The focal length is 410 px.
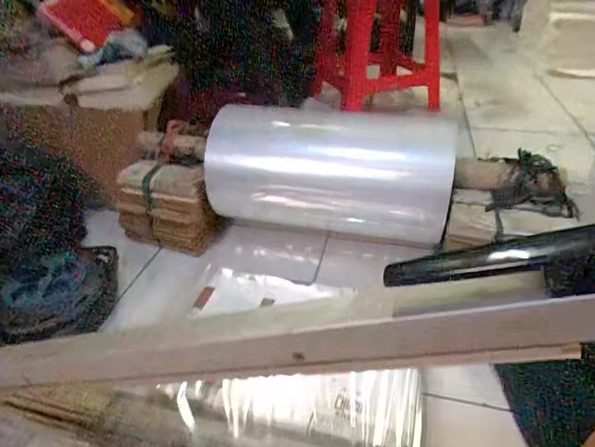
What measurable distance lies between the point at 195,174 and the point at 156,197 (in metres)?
0.085

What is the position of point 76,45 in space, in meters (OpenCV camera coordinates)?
(-0.415, -0.332, 0.777)

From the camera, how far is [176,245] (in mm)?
752

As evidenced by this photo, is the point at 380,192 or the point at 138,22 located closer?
the point at 380,192

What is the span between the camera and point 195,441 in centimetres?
43.9

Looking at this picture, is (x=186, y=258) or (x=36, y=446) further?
(x=186, y=258)

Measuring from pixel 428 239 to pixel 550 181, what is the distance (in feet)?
0.623

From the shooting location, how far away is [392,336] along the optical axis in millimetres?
237

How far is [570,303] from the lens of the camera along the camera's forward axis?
0.194 meters

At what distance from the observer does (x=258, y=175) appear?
689 millimetres

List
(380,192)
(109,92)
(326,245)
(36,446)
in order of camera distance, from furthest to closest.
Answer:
(109,92), (326,245), (380,192), (36,446)

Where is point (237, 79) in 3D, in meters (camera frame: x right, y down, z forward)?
(-0.113, -0.270, 0.780)

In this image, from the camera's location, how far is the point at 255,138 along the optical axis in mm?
698

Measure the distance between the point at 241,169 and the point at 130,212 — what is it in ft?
0.714

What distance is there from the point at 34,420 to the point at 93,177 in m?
0.424

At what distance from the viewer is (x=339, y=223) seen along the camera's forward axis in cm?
66.7

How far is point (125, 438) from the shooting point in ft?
1.470

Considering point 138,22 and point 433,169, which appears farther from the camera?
point 138,22

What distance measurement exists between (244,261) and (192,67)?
394 mm

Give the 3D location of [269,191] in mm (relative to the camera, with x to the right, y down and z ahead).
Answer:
(-46, -52, 683)

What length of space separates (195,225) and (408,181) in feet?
1.210

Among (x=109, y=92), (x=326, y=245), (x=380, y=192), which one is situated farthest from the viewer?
(x=109, y=92)

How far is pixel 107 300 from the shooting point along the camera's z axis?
0.688 m
